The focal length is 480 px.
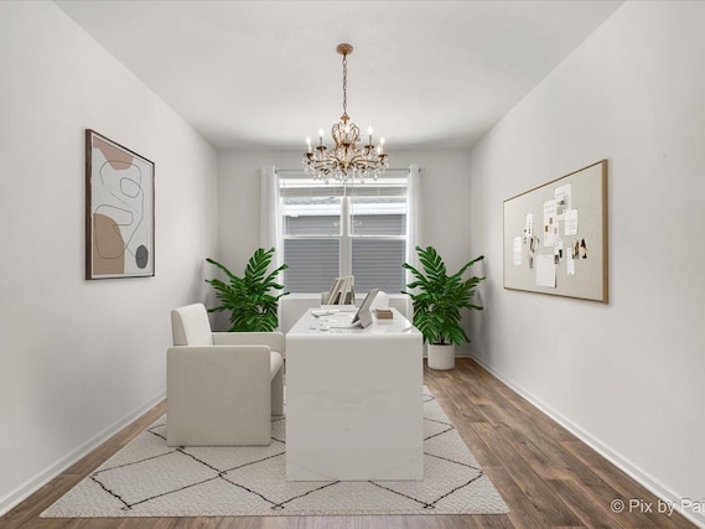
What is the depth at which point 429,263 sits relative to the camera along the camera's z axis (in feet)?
18.2

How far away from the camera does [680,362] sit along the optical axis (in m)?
2.23

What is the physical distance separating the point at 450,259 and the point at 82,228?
4.26m

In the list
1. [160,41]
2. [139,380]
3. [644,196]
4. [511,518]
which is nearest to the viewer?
[511,518]

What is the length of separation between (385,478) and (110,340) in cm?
210

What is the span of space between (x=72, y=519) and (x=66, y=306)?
1.18 metres

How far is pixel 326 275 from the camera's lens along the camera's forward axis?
6172 millimetres

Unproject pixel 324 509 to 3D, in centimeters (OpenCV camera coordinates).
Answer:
(-13, 113, 219)

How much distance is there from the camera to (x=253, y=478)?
8.26 ft

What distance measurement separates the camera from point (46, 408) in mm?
2608

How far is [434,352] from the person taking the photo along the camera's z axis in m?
5.34

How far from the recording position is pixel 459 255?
6.05 meters

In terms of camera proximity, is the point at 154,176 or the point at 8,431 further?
the point at 154,176

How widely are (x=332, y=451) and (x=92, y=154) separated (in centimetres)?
234

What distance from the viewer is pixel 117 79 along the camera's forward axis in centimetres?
340

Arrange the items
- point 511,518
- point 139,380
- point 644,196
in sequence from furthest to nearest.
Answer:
point 139,380
point 644,196
point 511,518

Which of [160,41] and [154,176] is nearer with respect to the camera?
[160,41]

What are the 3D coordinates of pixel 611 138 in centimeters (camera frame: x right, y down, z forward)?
(152, -74, 278)

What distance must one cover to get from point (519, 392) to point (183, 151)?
3939 millimetres

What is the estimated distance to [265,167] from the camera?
5959mm

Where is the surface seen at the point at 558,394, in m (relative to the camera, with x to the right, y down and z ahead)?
(1.51, 0.96, 3.48)

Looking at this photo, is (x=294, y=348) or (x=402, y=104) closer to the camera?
(x=294, y=348)

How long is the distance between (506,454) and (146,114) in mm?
3659
